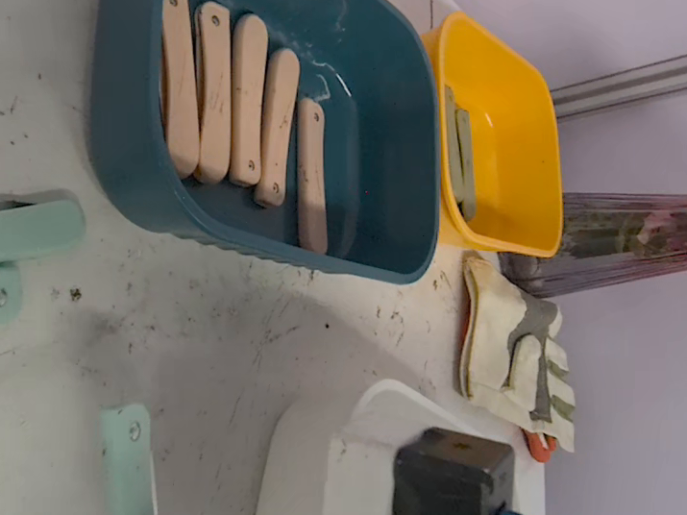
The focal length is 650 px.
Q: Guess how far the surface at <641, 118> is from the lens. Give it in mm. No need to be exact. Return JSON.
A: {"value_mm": 833}
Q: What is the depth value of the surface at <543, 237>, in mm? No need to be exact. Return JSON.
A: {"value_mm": 648}
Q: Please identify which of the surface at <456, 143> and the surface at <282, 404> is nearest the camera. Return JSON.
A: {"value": "surface at <282, 404>"}
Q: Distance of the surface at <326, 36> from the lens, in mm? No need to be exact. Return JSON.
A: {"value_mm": 429}
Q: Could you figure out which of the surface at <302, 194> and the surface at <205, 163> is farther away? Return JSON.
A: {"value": "surface at <302, 194>"}
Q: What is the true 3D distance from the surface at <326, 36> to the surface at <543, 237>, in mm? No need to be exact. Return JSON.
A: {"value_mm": 318}
